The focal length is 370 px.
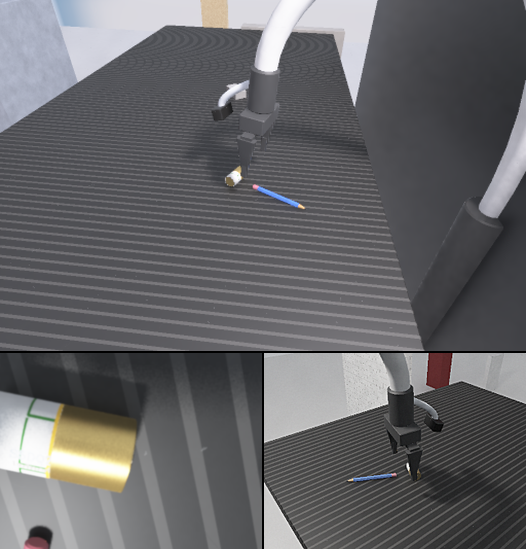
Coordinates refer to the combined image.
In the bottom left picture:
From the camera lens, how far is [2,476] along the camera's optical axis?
14.3 cm

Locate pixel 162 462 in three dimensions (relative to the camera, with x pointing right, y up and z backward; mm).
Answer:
(12, -5, -146)

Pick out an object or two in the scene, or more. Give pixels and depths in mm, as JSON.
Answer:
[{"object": "battery", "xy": [55, 440], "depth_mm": 115}]

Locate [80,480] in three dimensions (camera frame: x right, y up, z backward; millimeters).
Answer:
(-17, -10, -122)

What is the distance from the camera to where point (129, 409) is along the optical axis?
5.50 inches

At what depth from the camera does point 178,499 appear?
15.0cm

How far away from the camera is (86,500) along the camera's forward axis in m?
0.15

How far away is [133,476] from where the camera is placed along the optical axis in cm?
14.7

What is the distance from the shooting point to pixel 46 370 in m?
0.13

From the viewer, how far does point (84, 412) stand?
0.401 ft

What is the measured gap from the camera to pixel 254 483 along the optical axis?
0.493 feet
